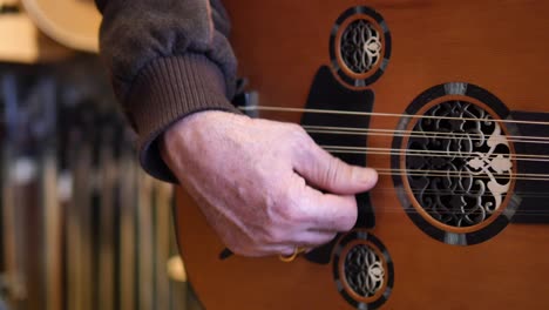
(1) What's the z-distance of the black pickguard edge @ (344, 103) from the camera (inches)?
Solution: ~22.7 in
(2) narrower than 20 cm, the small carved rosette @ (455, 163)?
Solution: Yes
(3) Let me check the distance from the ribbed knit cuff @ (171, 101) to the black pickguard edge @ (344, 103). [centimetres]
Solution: ~11.2 cm
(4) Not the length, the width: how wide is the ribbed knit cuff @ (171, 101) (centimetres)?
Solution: ~7.8 cm
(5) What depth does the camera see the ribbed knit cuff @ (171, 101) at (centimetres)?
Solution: ~56.0 cm
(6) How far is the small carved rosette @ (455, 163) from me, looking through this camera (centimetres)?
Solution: ~53.7 cm
